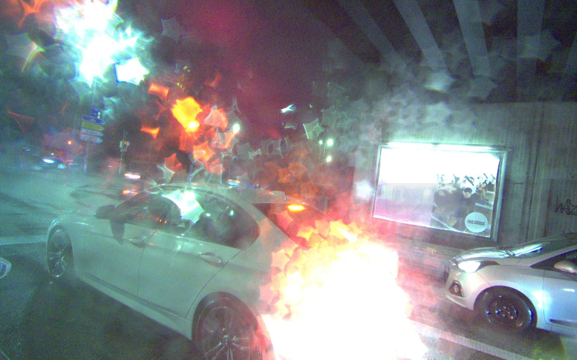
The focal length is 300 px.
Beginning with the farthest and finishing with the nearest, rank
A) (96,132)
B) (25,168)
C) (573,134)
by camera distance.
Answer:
(96,132), (25,168), (573,134)

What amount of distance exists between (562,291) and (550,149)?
22.6 ft

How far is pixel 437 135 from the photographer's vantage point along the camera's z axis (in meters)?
10.0

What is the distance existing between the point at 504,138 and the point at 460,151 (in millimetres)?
1218

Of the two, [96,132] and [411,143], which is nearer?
[411,143]

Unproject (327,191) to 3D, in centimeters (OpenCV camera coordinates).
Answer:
(192, 18, 1513)

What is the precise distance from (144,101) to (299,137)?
35.9 m

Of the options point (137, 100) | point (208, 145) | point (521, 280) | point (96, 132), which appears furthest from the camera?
point (137, 100)

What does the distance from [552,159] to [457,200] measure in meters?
2.68

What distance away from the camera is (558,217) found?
8.43 m

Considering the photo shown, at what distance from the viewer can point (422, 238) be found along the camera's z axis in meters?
10.1

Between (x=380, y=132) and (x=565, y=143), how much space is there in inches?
205

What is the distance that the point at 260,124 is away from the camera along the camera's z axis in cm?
2871

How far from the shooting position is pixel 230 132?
74505 millimetres

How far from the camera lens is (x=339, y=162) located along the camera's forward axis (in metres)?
18.0

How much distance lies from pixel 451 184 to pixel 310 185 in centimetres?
801

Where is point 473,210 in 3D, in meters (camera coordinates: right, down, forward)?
(5.77, 0.67, 9.33)

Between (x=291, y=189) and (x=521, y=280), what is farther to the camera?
(x=291, y=189)

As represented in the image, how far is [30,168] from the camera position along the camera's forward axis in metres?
20.1

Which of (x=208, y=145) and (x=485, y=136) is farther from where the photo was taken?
(x=208, y=145)

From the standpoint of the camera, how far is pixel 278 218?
2824 mm

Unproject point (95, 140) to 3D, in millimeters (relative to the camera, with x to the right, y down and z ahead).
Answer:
(-16217, -3831, 24775)

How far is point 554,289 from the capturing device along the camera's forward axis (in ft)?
12.0
